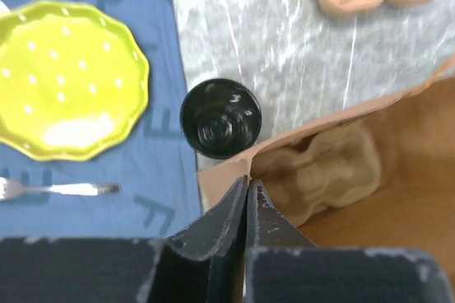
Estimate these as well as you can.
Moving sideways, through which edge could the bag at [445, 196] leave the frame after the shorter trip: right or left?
Right.
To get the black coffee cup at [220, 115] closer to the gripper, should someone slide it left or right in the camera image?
Right.
